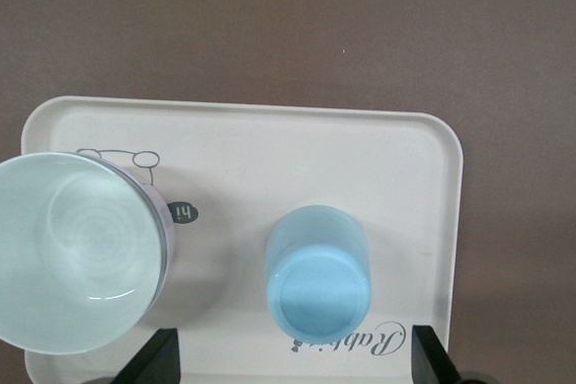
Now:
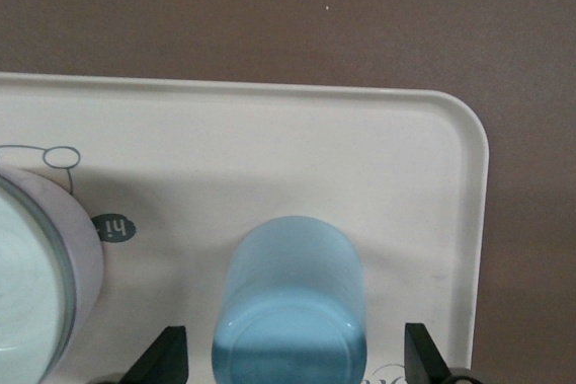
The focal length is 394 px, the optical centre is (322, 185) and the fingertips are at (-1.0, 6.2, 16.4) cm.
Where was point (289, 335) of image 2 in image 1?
[320, 277]
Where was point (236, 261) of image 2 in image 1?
[275, 236]
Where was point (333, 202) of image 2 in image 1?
[346, 195]
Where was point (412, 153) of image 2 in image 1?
[406, 159]
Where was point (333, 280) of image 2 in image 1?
[348, 244]
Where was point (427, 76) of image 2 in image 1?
[417, 101]
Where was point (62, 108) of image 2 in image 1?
[147, 123]
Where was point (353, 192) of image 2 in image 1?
[361, 187]
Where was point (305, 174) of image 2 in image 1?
[325, 174]
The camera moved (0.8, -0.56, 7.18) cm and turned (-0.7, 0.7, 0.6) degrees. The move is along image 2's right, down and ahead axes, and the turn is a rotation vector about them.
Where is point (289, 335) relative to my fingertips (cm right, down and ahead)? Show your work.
Match in image 1: (320, 277)
Lens distortion: small
Without the rotation = (320, 277) rotated by (0.7, -0.7, -0.6) degrees = (316, 272)
Shift in y = 272 - 335 = -63 px
Pixels from centre = 272 - 185 = 87 px
Depth = (focal length * move down - pixels from centre * move ahead) / shift = (394 * (-0.56) - 87 * 7.18) / (-63) = (-220.64 - 624.66) / (-63) = -845.3 / (-63) = 13.4 cm
Right of the camera = (x - centre x) * depth / focal length = (289 - 322) * 13.4 / 394 = -1.1 cm
Down from the camera = (y - centre y) * depth / focal length = (335 - 185) * 13.4 / 394 = 5.1 cm
From the fingertips = (right, down, depth) - fingertips = (-1.1, 5.1, 13.4) - (-1.0, 6.2, 16.4) = (-0.1, -1.1, -3.0) cm
Is that point where the fingertips would close? maybe
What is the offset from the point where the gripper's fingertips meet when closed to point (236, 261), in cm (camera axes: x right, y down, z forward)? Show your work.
Match in image 1: (275, 236)
Lens distortion: small
Without the rotation = (275, 236) rotated by (0.7, -0.7, -0.6) degrees = (271, 232)
Shift in x = 271 - 236 = 35 px
Pixels from centre = 271 - 322 = -51 px
Depth = (focal length * move right - pixels from centre * move ahead) / shift = (394 * 0.8 - (-51) * 7.18) / 35 = (315.2 - (-366.18)) / 35 = 681.38 / 35 = 19.5 cm
Right of the camera = (x - centre x) * depth / focal length = (236 - 322) * 19.5 / 394 = -4.3 cm
Down from the camera = (y - centre y) * depth / focal length = (261 - 185) * 19.5 / 394 = 3.8 cm
From the fingertips = (right, down, depth) - fingertips = (-4.3, 3.8, 19.5) - (-1.0, 6.2, 16.4) = (-3.3, -2.4, 3.1) cm
Is that point where the fingertips would close? no
